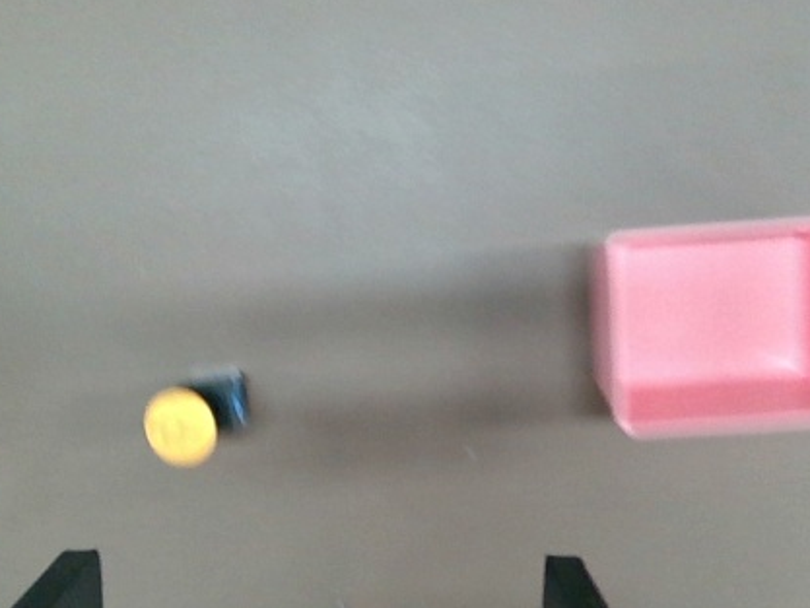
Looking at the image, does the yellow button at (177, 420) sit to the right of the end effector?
No

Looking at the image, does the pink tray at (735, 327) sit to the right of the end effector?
Yes

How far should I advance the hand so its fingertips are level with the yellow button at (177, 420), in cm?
That'd be 23.3 cm.

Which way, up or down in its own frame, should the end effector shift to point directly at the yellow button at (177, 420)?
It's down in the gripper's frame.

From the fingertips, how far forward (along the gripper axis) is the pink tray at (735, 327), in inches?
Something like 11.9 in.

